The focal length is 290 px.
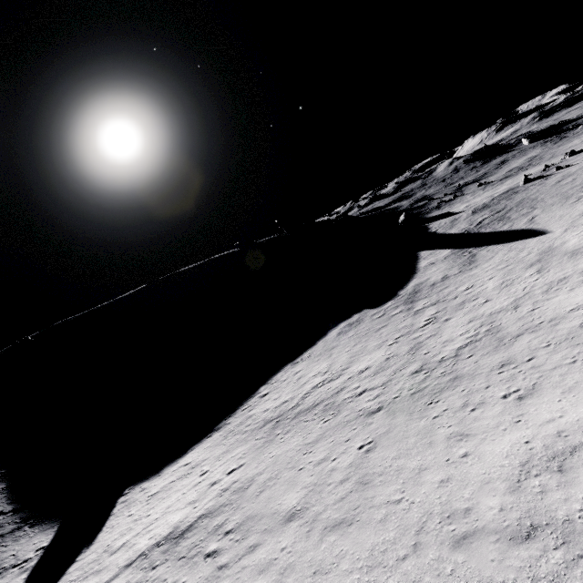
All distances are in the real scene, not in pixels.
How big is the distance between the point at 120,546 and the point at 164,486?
14.9 ft

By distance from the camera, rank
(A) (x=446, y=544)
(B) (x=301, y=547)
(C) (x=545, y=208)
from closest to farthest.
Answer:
(A) (x=446, y=544) → (B) (x=301, y=547) → (C) (x=545, y=208)

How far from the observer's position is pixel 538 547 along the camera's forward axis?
702 centimetres

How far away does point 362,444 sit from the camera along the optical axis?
45.8 feet

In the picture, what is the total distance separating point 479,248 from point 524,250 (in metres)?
7.60

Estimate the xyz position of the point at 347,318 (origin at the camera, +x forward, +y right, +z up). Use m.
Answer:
(36.62, 7.04, -3.38)

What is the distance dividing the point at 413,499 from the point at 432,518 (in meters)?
0.95

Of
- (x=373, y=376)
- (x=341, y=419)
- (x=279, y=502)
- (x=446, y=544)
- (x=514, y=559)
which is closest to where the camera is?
(x=514, y=559)

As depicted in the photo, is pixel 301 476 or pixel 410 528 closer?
pixel 410 528

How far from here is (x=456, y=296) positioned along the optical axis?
26422 millimetres

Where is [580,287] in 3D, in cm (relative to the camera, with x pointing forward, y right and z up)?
(1733, 1719, 24)

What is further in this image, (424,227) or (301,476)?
(424,227)

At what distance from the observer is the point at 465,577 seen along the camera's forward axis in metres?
7.23

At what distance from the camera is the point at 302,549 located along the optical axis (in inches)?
405

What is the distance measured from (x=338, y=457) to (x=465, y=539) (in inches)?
259

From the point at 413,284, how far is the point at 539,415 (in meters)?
27.2

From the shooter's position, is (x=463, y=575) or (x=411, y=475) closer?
(x=463, y=575)

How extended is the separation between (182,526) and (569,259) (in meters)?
31.1

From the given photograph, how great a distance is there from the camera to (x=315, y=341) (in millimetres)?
34594

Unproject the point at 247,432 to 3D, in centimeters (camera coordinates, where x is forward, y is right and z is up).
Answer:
(2297, -348, -1109)

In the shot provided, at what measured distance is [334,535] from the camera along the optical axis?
10.1 m

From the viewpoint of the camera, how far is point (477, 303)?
894 inches

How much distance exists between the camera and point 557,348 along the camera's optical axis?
1331 centimetres
